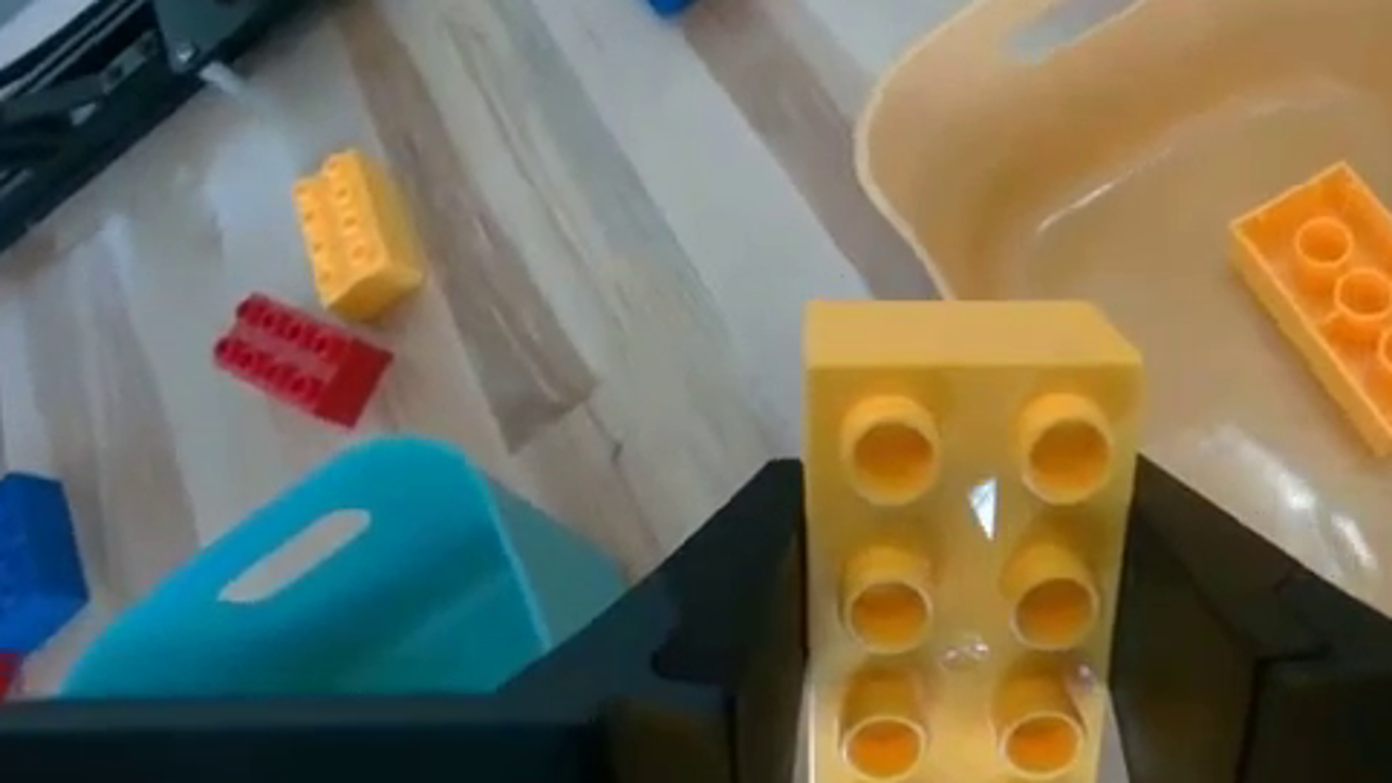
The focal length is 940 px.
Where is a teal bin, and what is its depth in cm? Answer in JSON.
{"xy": [460, 582], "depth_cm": 28.5}
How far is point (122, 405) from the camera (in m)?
0.39
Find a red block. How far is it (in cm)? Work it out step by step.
Location: (293, 353)
Endpoints: (282, 397), (318, 321)
Span in pixels = sqrt((318 - 282)**2 + (397 - 321)**2) = 84 px
Actual span ~ 3.0 cm
Depth = focal length * actual span / span in pixels = 940 * 3.0 / 84 = 33.6 cm
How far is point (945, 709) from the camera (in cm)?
9.6
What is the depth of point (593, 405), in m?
0.31
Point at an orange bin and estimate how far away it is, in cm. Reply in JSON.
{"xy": [1353, 4], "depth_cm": 23.1}
